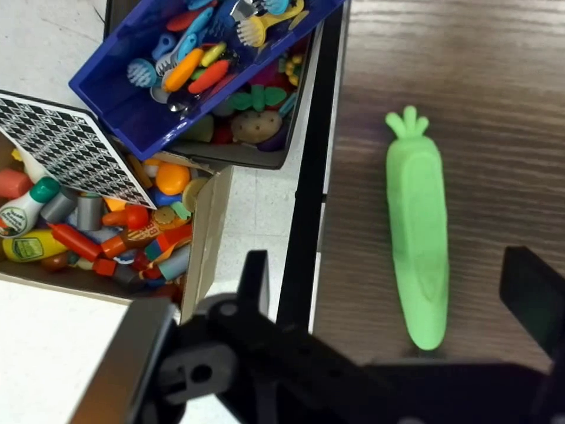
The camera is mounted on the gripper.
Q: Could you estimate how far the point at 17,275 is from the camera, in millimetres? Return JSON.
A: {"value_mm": 853}
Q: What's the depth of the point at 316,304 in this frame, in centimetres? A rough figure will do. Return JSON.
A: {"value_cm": 19}
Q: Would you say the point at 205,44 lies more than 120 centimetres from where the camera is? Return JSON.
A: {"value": false}
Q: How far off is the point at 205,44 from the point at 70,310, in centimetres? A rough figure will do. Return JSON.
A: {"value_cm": 76}
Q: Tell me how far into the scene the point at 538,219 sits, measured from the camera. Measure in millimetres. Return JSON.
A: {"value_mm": 170}
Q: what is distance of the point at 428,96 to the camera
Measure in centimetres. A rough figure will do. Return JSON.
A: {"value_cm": 16}
